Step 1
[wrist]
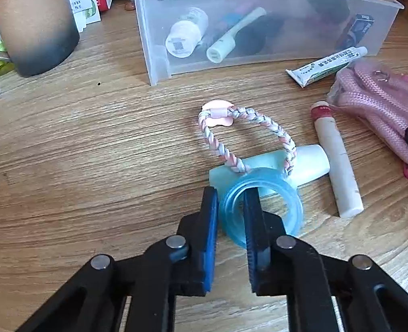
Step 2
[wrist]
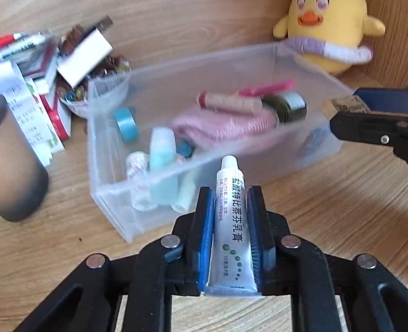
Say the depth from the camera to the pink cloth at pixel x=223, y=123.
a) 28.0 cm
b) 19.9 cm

b

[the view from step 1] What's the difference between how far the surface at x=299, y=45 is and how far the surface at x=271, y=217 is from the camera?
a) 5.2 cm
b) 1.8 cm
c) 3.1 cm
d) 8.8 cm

d

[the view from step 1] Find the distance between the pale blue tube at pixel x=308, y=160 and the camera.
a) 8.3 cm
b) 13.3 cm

b

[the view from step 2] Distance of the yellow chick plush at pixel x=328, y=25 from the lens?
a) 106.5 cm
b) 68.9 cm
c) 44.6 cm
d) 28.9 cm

d

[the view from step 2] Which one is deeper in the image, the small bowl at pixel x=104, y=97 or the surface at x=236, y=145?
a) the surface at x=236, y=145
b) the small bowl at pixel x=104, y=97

b

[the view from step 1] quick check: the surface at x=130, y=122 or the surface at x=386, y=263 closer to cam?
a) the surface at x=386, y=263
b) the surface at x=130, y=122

a

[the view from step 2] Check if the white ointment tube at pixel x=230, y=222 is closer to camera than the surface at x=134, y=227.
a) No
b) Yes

b

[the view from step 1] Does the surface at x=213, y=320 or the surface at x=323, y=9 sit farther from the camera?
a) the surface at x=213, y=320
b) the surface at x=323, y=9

b

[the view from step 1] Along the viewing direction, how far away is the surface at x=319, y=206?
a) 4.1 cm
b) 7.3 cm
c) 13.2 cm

c

